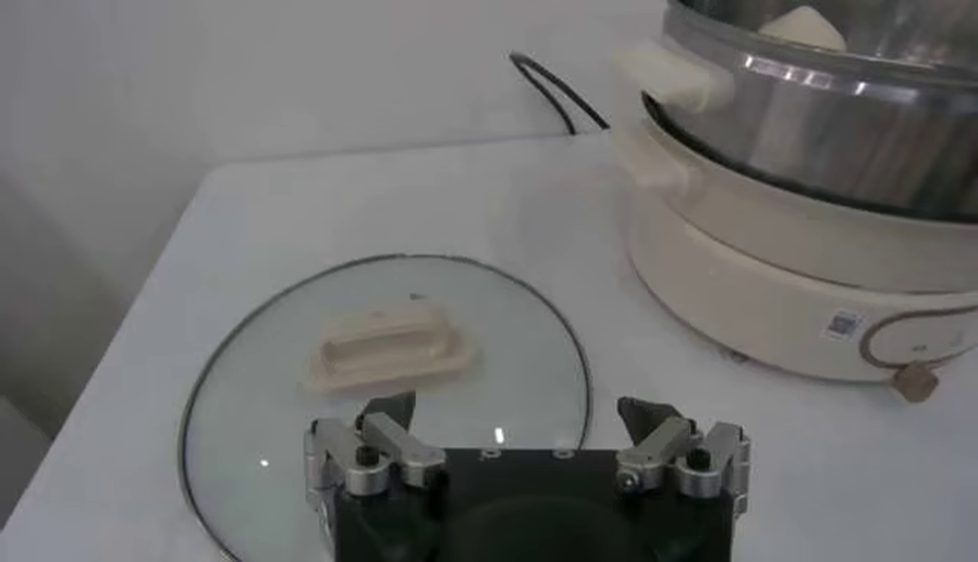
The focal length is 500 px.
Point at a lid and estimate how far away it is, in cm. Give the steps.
Pixel: (514, 402)
Opposite edges: (182, 479), (556, 311)
Apparent size = sqrt((556 - 182)**2 + (479 - 311)**2) = 410 px
Real size ~ 29.1 cm
Depth = focal length * real size / apparent size = 500 * 29.1 / 410 = 35.5 cm
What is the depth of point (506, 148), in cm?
64.3
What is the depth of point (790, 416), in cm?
35.5
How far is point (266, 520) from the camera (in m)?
0.30
